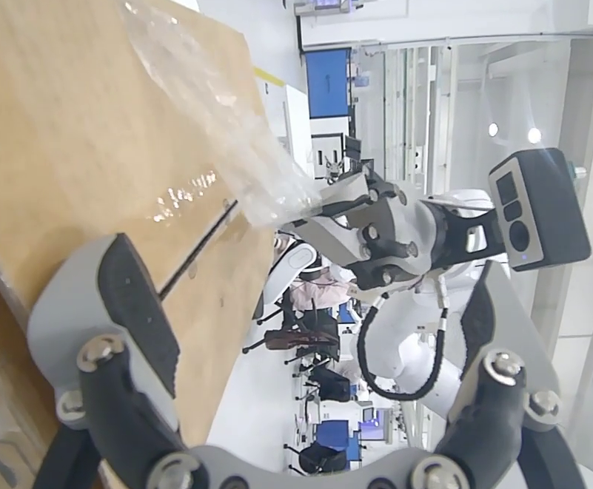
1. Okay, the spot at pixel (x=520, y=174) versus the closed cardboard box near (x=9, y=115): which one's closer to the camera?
The closed cardboard box near (x=9, y=115).
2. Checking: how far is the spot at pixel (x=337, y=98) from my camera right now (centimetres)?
626.7 centimetres.
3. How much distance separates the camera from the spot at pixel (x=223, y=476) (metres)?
0.062 metres.
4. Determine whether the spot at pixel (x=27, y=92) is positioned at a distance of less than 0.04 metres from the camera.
No.
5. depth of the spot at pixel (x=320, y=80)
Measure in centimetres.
621.4 centimetres.
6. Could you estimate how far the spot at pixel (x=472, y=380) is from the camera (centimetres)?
7.7 centimetres.
